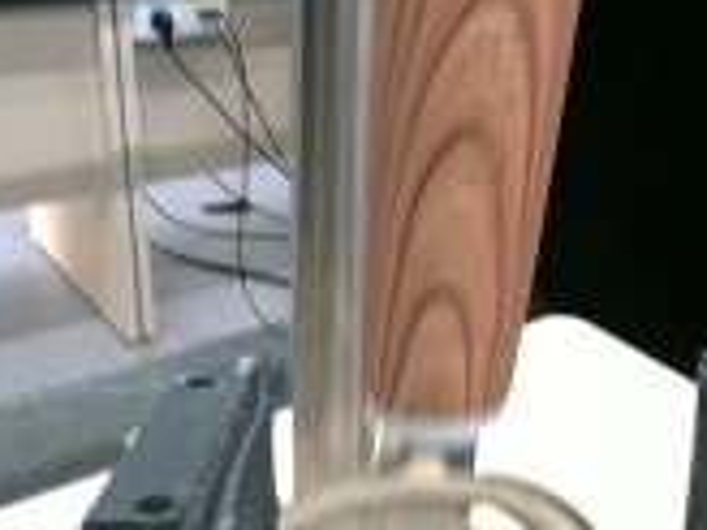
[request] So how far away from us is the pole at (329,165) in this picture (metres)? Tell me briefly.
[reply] Close to 0.19 metres.
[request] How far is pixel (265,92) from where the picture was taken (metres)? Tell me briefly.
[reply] 1.89 metres, roughly.
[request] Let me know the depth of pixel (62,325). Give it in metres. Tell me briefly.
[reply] Looks like 2.13 metres.
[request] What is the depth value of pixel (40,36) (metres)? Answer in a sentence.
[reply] I'd say 1.64 metres.
